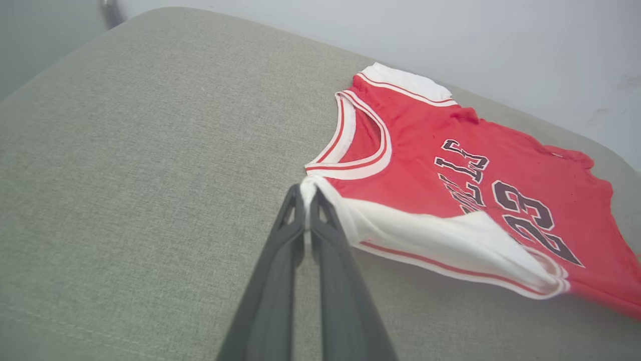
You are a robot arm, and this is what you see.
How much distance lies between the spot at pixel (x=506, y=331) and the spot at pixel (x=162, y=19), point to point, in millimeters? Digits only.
626
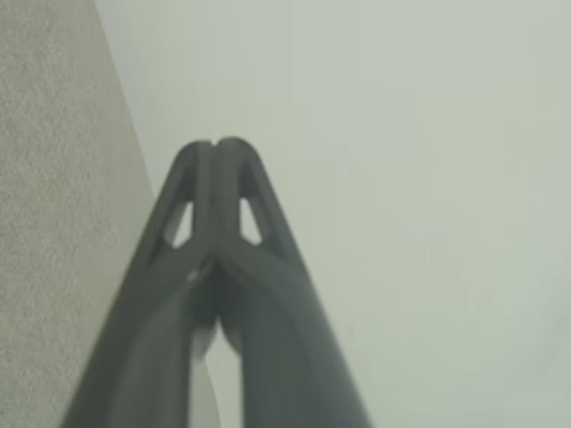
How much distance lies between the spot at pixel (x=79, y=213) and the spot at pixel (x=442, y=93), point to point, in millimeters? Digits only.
492
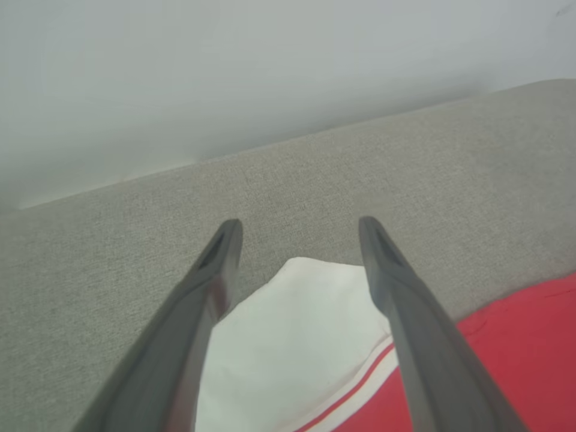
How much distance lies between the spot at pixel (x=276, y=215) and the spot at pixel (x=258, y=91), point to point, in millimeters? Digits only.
236
